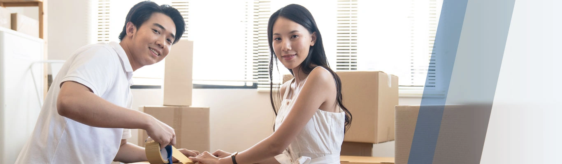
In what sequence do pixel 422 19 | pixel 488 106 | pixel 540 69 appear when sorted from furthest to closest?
1. pixel 422 19
2. pixel 488 106
3. pixel 540 69

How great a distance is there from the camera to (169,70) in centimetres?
250

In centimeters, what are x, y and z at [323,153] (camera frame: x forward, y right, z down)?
(121, 13, 22)

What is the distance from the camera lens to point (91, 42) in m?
3.08

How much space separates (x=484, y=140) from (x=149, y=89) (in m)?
2.70

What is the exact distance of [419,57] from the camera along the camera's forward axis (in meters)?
2.81

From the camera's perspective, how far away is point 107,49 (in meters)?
1.07

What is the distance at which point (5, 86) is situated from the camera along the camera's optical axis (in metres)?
2.22

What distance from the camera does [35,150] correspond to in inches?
41.3

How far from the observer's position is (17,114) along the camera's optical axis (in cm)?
233

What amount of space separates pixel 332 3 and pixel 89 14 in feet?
6.11

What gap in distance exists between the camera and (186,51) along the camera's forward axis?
2516 mm

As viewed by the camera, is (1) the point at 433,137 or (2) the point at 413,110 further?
(2) the point at 413,110

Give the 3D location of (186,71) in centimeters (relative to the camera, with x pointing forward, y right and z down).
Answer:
(252, -60, -6)

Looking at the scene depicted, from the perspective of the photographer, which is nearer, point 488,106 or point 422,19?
point 488,106

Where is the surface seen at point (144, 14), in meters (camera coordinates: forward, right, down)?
(1.25, -0.43, -0.21)

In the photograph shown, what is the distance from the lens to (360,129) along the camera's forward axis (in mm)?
2215

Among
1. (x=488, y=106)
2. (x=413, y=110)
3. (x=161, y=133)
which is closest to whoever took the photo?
(x=488, y=106)

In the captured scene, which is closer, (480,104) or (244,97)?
(480,104)

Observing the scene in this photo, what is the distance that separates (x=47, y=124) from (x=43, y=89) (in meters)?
1.75

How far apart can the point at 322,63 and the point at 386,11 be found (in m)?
1.68

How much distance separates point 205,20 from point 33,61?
1.16 metres

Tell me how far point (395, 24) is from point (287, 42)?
70.8 inches
